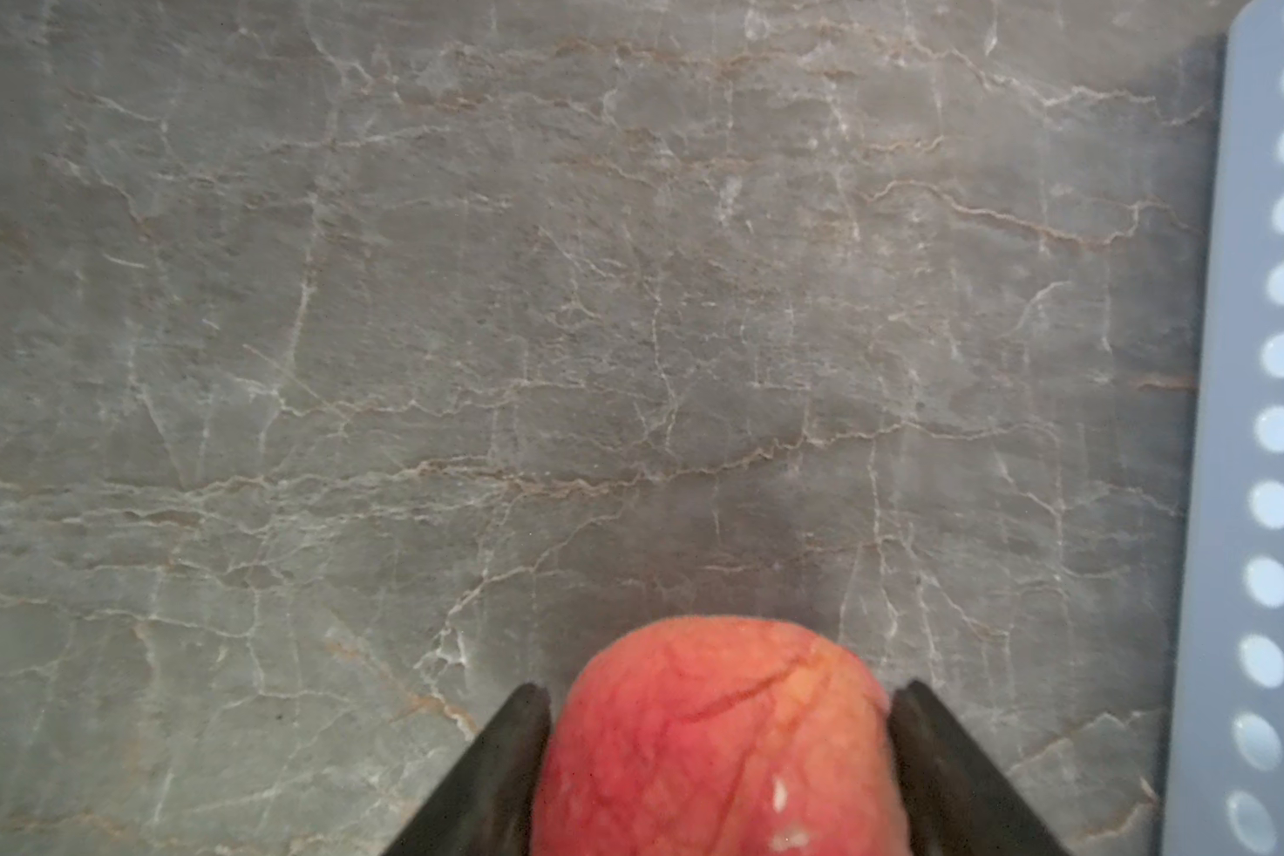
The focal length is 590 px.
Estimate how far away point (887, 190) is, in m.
0.139
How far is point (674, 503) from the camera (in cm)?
12.8
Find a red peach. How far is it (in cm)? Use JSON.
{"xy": [718, 772], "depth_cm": 7.7}
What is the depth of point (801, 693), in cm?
8.4
